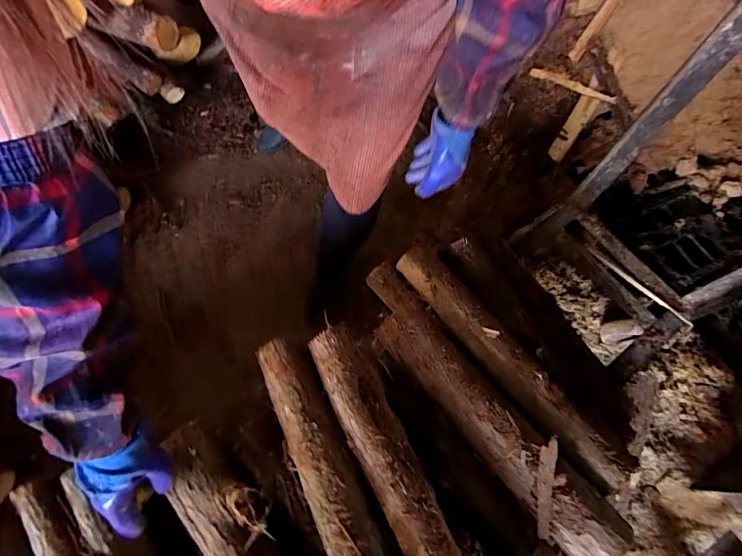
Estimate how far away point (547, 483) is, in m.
0.54
